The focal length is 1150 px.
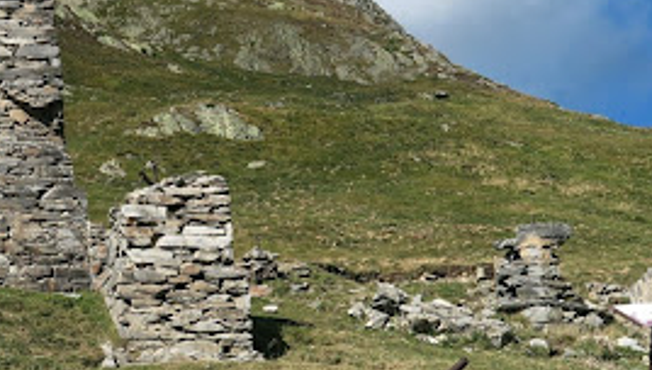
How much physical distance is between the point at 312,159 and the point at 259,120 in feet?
23.2

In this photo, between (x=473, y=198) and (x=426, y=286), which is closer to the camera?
(x=426, y=286)

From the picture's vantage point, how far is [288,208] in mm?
53825

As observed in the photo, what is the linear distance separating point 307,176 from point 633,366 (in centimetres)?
3863

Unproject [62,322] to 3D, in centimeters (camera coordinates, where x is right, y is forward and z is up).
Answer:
(-490, 2097, -254)

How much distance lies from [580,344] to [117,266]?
10116 mm

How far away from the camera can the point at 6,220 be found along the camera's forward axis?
956 inches

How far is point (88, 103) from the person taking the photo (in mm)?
72076

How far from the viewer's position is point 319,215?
171ft

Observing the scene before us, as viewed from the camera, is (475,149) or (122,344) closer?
(122,344)

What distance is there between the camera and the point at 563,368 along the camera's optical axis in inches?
879

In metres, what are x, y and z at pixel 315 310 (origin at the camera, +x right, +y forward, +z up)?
(-0.26, 26.64, -2.90)

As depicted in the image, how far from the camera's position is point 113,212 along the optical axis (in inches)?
879

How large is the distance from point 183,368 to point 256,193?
3931cm

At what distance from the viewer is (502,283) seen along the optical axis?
93.1 ft

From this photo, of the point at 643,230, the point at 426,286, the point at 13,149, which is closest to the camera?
the point at 13,149

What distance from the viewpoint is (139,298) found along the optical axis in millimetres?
19296

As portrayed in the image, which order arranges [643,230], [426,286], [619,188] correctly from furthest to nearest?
[619,188] → [643,230] → [426,286]

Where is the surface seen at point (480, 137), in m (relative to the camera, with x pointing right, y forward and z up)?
(9.47, 72.99, 2.87)

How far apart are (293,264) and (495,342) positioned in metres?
9.12

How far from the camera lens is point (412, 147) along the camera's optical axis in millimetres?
68802

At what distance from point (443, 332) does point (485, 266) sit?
8.33 metres

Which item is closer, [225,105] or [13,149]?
[13,149]
